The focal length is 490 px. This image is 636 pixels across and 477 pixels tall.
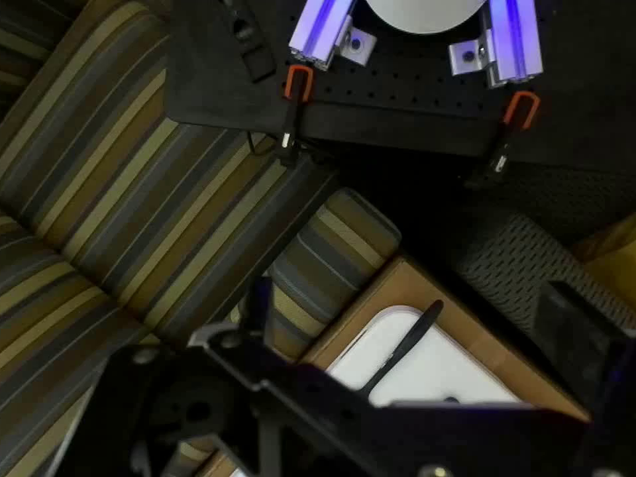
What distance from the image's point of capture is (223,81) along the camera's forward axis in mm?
627

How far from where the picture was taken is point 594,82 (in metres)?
0.576

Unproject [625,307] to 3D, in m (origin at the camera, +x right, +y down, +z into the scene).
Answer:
(0.446, 0.101, 0.705)

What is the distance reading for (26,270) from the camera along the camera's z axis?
887mm

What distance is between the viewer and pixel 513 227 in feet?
2.355

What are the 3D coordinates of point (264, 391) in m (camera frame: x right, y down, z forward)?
(-0.010, 0.029, 0.093)

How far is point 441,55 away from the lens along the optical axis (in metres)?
0.590

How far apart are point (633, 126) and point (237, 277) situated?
2.246ft

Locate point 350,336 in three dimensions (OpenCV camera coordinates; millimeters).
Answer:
(47, 142, 703)

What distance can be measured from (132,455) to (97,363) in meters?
0.856

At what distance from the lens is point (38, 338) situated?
0.817 meters

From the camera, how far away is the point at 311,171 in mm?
923

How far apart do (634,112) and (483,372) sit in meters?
0.374

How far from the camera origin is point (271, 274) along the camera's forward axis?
0.752m

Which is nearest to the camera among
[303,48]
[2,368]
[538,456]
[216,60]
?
[538,456]

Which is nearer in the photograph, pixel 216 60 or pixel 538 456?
pixel 538 456

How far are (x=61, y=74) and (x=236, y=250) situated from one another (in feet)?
1.585

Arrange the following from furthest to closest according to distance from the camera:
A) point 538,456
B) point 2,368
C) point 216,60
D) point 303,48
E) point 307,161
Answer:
point 307,161
point 2,368
point 216,60
point 303,48
point 538,456

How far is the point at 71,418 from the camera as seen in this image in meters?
0.766

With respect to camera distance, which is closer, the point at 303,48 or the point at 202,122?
the point at 303,48

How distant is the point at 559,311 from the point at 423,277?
56.1 cm

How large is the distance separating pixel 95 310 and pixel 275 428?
0.914 metres
